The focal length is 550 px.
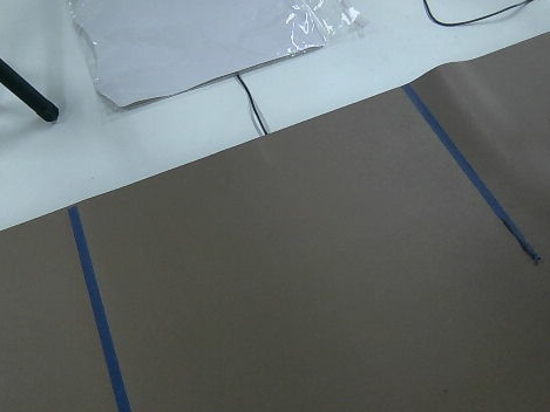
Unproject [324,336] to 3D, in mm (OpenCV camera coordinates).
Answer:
(45, 119, 496)

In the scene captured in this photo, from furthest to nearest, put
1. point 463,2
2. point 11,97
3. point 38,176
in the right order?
point 463,2 > point 11,97 > point 38,176

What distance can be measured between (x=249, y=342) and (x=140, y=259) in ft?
0.46

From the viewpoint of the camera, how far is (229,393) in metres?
0.47

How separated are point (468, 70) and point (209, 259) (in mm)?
383

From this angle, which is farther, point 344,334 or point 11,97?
point 11,97

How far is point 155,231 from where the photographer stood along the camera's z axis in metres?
0.56

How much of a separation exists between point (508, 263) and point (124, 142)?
1.666 feet

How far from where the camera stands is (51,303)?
523 millimetres

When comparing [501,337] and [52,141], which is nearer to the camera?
[501,337]

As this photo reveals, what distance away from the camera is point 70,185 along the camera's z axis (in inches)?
28.24

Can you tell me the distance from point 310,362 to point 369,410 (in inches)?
2.54

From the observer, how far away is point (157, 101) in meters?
0.79

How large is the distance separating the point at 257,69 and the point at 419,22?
0.27 meters

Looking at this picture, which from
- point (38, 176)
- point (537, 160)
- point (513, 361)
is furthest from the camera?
point (38, 176)

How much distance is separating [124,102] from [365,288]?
0.46 metres

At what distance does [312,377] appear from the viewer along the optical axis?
0.48 metres

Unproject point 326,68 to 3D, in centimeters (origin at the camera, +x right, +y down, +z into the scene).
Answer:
(7.6, -20.4, 80.9)

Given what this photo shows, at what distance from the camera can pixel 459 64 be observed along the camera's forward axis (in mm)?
659

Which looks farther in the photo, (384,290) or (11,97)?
(11,97)

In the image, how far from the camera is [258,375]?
1.578 ft

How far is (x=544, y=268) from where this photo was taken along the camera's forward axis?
0.52 m

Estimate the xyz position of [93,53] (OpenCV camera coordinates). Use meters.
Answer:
(-0.278, -0.234, 0.840)
